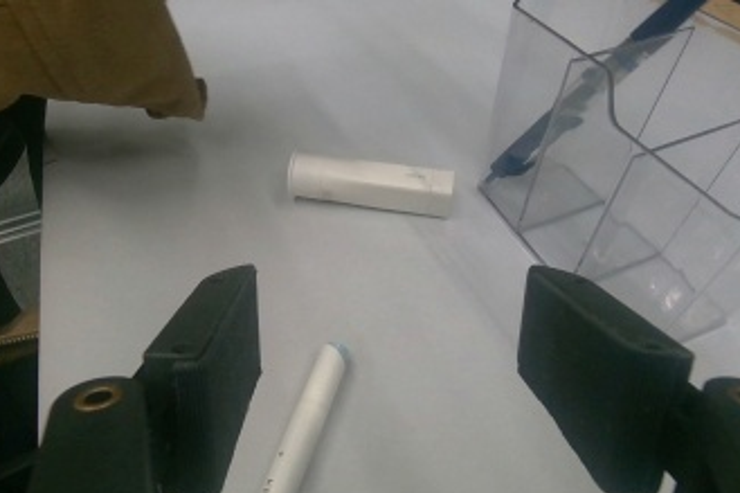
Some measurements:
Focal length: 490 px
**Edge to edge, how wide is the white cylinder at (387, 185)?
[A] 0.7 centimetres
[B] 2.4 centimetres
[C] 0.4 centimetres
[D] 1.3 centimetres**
B

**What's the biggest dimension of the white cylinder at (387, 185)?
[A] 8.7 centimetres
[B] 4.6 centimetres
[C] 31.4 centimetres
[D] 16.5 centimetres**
A

